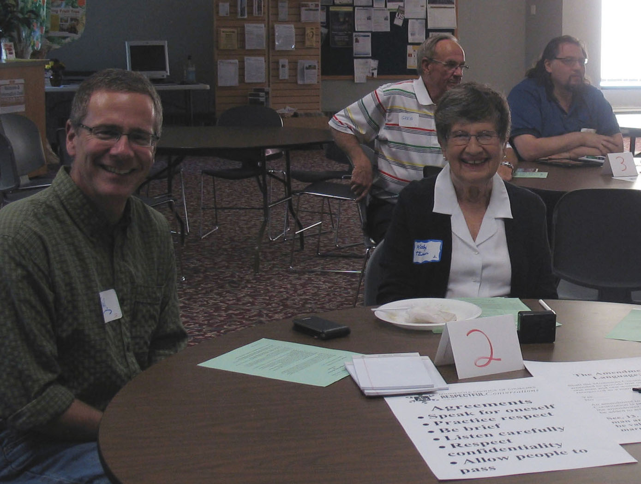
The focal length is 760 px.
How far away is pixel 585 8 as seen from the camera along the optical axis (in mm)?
9398

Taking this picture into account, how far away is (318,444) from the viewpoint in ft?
3.57

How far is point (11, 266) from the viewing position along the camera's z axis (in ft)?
4.37

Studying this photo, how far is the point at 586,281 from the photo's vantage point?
273 centimetres

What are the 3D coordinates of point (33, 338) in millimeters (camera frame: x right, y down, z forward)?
(-507, 170, 1339)

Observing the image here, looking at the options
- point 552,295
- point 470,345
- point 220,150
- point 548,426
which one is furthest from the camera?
point 220,150

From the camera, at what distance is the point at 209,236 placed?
579cm

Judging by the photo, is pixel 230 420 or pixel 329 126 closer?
pixel 230 420

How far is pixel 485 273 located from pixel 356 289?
2.44 meters

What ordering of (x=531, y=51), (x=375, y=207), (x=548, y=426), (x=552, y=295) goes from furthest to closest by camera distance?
(x=531, y=51) > (x=375, y=207) > (x=552, y=295) > (x=548, y=426)

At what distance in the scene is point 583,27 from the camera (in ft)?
31.0

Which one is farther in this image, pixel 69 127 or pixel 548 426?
pixel 69 127

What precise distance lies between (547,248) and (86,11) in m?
9.27

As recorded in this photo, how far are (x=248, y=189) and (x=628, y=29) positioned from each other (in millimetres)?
5425

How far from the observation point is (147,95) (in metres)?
1.59

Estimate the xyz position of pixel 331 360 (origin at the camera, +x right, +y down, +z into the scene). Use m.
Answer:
(0.02, 0.22, 1.42)

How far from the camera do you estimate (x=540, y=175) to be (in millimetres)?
3330

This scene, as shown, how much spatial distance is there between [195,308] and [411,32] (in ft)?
23.8

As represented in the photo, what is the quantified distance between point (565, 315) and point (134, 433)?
1.00 meters

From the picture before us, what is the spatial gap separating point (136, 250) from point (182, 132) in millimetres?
3747

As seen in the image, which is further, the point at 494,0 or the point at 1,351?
the point at 494,0

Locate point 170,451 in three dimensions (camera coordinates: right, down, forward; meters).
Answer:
(-0.21, 0.30, 1.07)

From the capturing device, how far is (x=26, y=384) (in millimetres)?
1328
